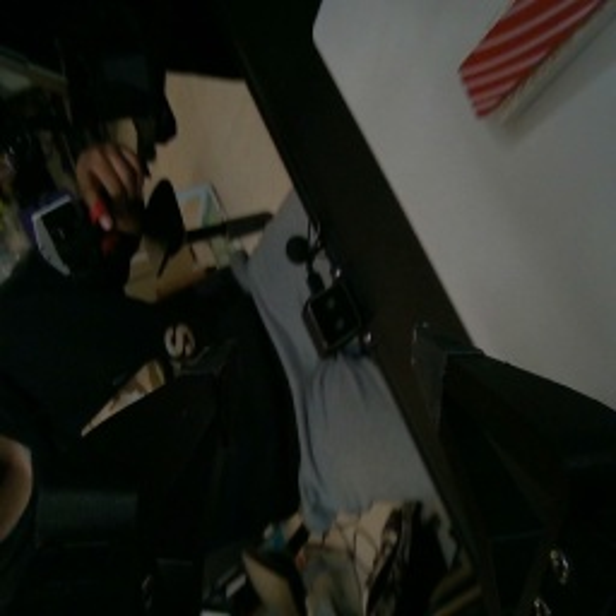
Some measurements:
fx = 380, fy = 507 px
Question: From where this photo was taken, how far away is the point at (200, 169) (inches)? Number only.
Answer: 84.1

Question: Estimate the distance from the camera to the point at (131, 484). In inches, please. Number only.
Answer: 2.8

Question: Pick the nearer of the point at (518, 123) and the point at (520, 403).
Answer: point at (520, 403)

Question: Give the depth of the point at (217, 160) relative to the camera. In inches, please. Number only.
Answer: 76.2

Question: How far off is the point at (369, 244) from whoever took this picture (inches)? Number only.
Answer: 14.2

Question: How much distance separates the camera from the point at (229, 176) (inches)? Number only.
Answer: 73.6

